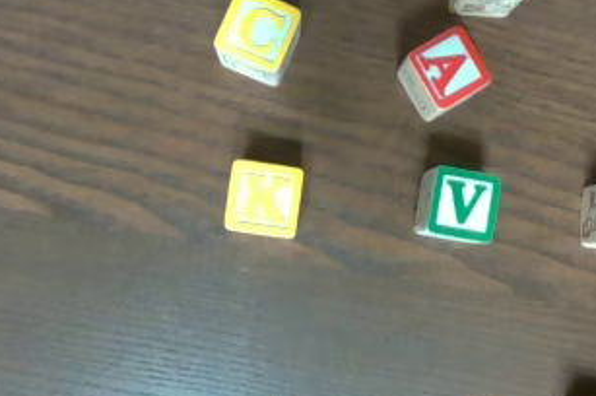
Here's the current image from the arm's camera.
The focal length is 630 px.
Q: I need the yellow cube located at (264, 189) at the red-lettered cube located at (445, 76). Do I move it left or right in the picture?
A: Right.
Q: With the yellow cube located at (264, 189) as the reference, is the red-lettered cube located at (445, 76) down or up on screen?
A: Up.
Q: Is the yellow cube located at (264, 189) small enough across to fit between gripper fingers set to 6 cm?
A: Yes.
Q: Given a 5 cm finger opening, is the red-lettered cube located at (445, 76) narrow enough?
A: Yes.
